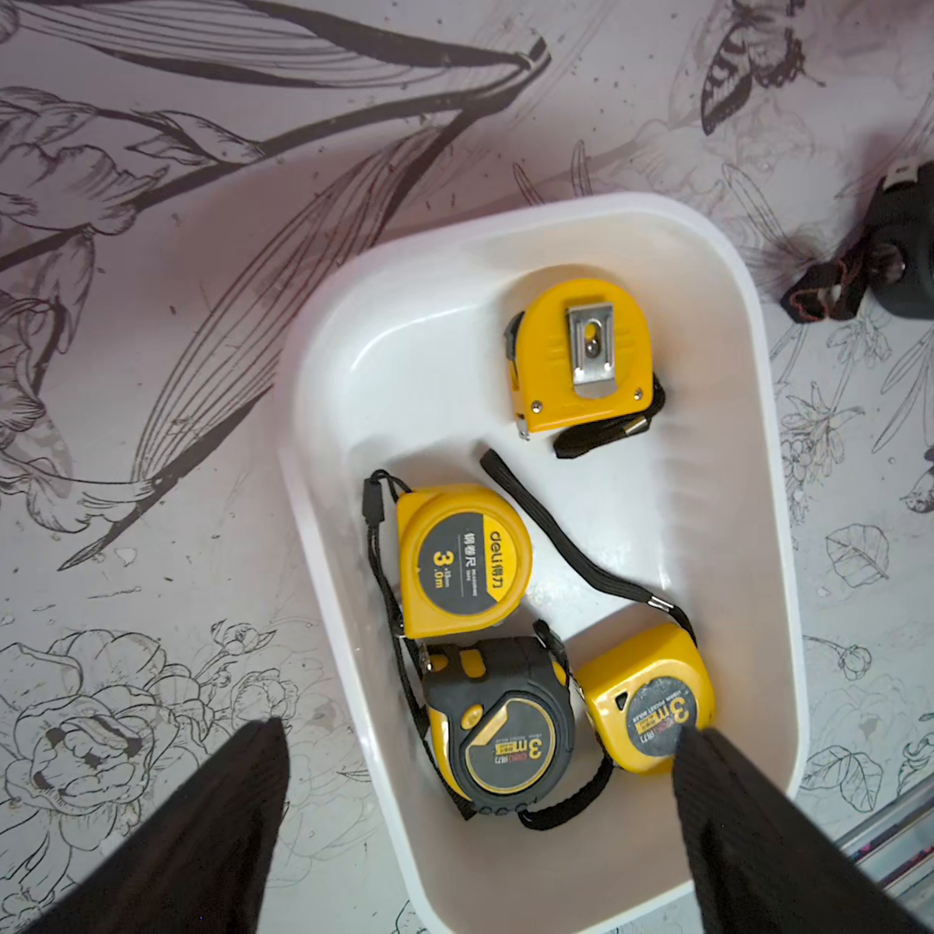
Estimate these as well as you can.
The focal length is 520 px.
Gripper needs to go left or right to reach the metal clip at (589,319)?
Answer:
right
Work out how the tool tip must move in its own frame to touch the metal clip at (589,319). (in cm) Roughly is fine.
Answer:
right: 4, up: 4, forward: 14
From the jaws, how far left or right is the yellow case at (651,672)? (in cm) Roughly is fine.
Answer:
right: 7
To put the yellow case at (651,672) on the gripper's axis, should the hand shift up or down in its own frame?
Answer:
down
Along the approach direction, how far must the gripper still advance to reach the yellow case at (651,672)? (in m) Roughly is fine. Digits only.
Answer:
0.11
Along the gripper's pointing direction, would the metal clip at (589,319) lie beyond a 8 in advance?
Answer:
no
